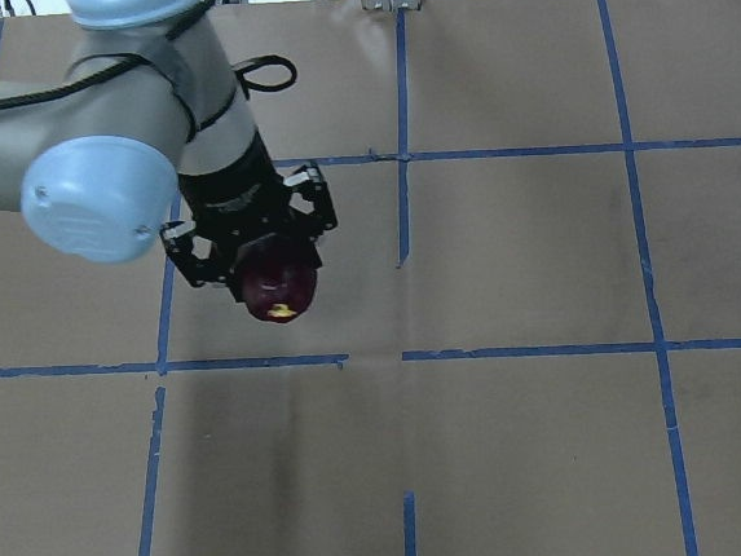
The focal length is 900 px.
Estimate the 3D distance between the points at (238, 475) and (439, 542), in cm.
19.6
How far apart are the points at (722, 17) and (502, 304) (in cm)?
45.6
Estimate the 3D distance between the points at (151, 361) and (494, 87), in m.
0.484
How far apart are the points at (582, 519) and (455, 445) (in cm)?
13.2
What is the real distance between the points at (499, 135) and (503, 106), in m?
0.036
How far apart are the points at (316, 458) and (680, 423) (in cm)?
34.1
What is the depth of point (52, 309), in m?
0.933
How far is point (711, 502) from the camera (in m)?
0.807
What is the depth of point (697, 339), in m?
0.873
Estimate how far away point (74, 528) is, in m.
0.832
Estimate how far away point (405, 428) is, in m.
0.855
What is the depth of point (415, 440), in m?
0.846
